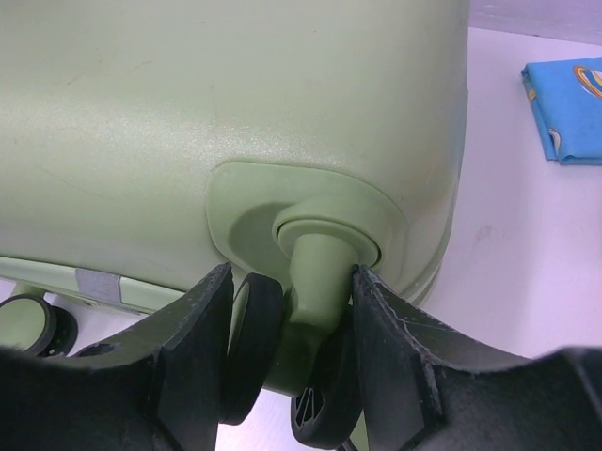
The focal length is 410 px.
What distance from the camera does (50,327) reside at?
1.056ft

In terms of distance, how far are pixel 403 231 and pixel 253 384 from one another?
0.075 meters

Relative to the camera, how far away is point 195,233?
0.165 metres

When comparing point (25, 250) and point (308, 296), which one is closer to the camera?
point (308, 296)

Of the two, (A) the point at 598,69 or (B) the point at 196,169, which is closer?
(B) the point at 196,169

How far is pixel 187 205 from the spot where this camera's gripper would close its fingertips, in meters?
0.049

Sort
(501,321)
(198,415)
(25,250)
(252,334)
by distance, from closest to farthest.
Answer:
(198,415)
(252,334)
(25,250)
(501,321)

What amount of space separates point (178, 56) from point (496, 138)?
0.354 meters

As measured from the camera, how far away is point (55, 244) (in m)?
0.209

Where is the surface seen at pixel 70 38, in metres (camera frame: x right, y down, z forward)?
(-0.111, -0.090, 0.192)

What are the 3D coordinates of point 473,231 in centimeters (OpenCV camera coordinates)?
(15.5, 0.6, 36.7)

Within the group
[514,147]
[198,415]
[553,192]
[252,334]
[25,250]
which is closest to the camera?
[198,415]

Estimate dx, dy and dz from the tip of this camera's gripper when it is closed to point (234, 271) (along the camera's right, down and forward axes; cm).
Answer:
(-2.5, 0.2, 2.4)

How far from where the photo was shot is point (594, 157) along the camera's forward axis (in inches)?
14.95

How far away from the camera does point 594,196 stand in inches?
14.52

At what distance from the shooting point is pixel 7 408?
3.7 cm

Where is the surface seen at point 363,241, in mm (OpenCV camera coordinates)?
(21, 6, 139)

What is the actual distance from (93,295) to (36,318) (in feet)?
0.416

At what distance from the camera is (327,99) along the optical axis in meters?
0.152

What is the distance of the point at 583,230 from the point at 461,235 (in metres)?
0.101

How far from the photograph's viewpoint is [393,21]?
16.7 centimetres

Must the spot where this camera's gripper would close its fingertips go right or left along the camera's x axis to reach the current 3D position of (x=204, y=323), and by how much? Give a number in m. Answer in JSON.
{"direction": "left", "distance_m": 0.020}

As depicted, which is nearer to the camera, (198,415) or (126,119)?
(198,415)

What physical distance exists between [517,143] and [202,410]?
1.376 feet

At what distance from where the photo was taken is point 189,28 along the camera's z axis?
0.601 feet

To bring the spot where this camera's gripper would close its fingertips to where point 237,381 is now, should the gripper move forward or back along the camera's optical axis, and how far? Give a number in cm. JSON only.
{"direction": "back", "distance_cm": 2.6}

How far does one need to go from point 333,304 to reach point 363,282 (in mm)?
16
